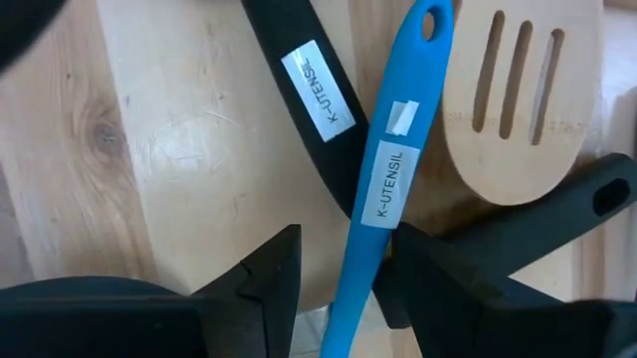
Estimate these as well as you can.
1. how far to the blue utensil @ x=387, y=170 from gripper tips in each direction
It needs 9 millimetres right, 26 millimetres up and 7 millimetres back.
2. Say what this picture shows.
The picture shows a close-up of several kitchen utensils, including a blue one with a white label, with dark gripper fingers at the bottom.
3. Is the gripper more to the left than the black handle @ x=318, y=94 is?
No
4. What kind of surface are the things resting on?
They are resting on a light wooden surface with visible grain.
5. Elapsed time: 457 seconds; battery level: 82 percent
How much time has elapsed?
457 seconds
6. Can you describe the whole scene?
A blue utensil handle with a white label runs through the middle of the view, near dark gripper fingers at the bottom. Around it are a black handle with a similar label, a light wooden slotted utensil and another black handle with a hole in its end. Everything is seen from above against light wood.
